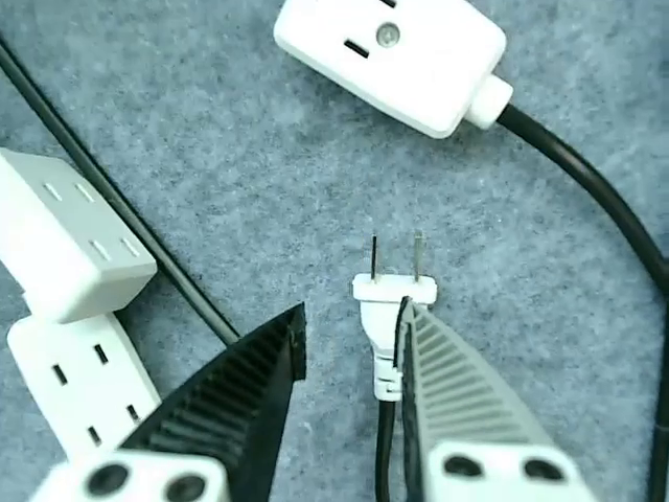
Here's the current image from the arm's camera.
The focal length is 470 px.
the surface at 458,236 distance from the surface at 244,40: 8.2 centimeters.
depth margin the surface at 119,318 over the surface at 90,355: 2.1 centimeters.
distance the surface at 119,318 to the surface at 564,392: 14.7 centimeters.
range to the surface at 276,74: 13.2 centimeters.
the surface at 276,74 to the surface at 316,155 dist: 2.4 centimeters.
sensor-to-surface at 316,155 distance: 13.7 centimeters.
